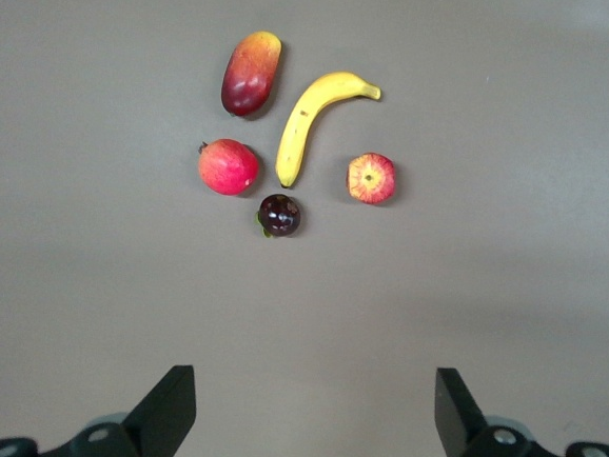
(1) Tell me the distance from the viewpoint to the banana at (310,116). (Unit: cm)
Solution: I'd say 56.5 cm.
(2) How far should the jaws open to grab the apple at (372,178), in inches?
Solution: About 2.5 in.
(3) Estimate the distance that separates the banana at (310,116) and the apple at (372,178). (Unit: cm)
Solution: approx 12.6 cm
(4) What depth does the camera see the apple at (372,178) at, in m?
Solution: The camera is 0.536 m from the apple at (372,178).
